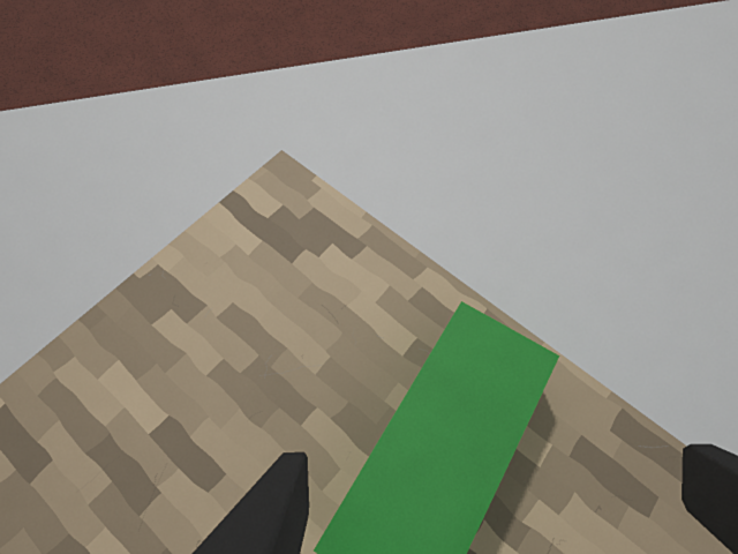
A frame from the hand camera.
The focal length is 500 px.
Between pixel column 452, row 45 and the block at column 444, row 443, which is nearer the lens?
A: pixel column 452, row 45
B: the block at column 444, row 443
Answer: B
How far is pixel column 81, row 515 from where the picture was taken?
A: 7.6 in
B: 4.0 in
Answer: A
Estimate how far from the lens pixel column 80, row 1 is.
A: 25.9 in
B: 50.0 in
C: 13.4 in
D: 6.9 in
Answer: B
